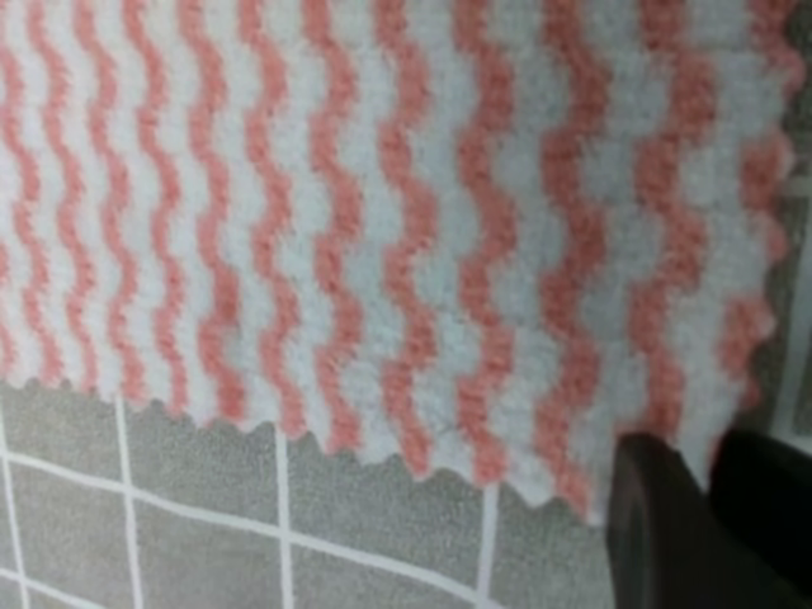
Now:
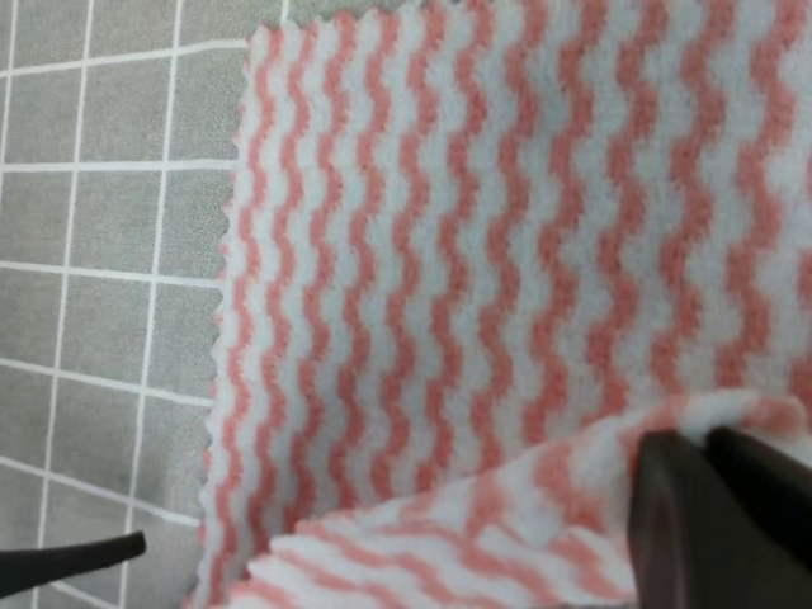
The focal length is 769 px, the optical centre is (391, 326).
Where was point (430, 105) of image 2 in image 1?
out of view
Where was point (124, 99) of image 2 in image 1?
out of view
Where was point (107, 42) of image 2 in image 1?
out of view
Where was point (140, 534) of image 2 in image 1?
out of view
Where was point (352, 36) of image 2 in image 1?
out of view
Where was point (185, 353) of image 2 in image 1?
out of view
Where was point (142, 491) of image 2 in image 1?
out of view
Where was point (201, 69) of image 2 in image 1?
out of view
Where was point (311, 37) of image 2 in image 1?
out of view
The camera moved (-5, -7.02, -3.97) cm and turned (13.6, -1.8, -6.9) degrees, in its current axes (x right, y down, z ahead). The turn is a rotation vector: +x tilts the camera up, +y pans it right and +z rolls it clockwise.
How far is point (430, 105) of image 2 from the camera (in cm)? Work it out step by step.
Match in image 1: out of view, so can't triangulate
Estimated depth ≈ 21.0 cm
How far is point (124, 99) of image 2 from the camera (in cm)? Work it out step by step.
Match in image 1: out of view, so can't triangulate
Estimated depth ≈ 27.9 cm
